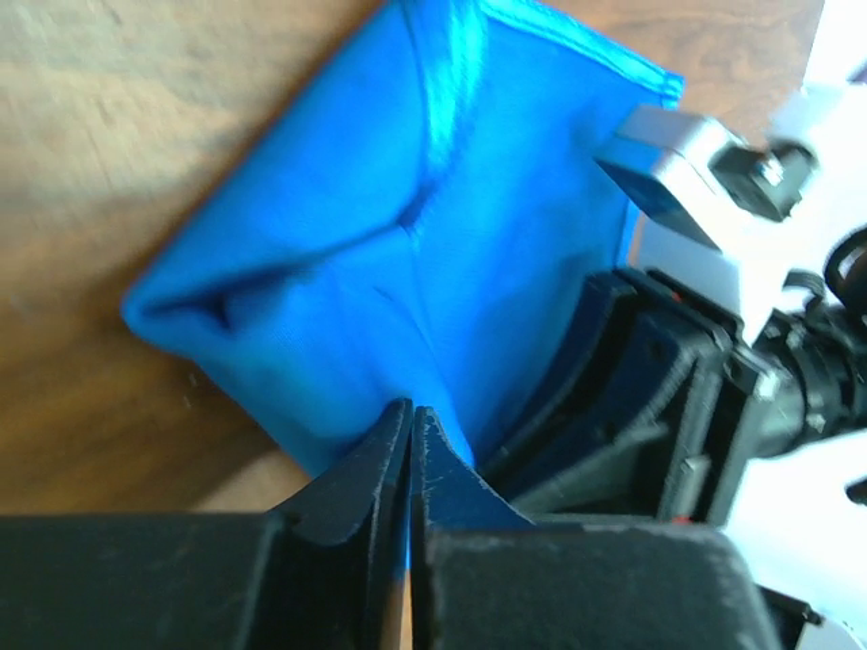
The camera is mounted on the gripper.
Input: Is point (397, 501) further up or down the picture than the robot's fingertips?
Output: Down
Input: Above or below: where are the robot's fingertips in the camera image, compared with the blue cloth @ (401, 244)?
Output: Below
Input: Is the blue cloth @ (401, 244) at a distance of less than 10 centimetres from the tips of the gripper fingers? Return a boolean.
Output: True
